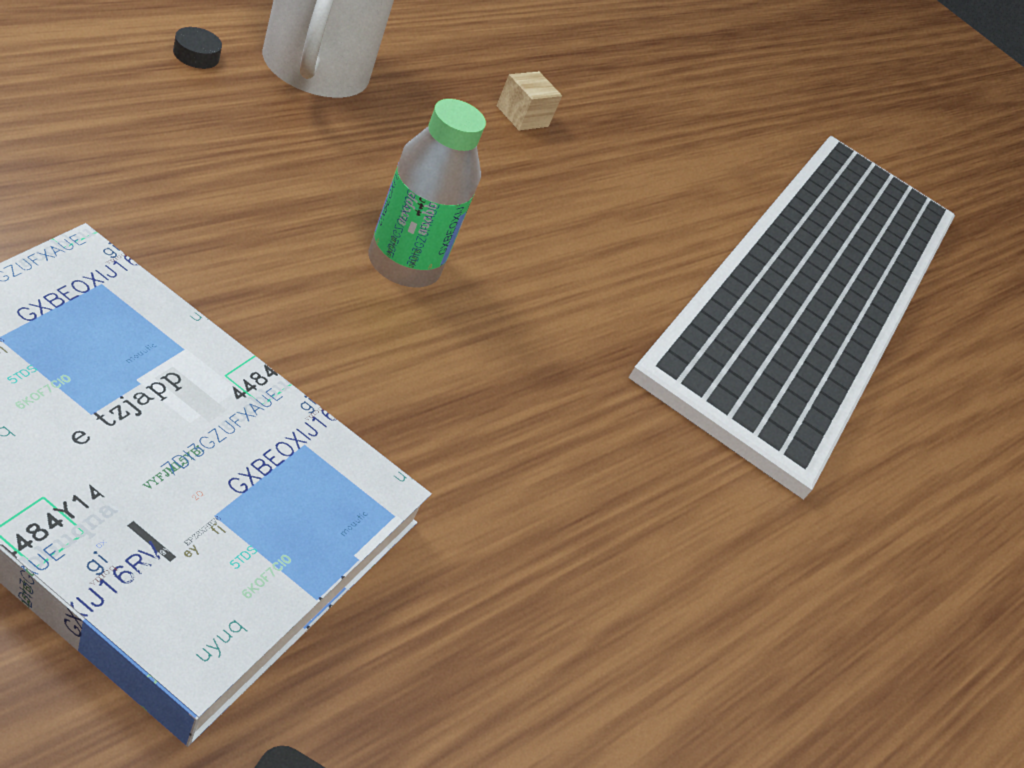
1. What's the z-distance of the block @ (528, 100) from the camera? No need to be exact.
0.84 meters.
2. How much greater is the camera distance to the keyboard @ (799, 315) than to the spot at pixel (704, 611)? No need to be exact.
0.20 meters.
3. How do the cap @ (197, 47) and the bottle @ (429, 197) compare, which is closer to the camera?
The bottle.
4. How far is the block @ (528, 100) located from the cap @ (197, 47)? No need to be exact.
0.24 meters.
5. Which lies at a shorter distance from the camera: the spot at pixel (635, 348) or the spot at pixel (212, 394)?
The spot at pixel (212, 394).
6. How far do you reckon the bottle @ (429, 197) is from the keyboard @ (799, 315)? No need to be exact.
0.30 meters.
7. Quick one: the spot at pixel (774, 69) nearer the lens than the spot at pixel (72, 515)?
Nope.
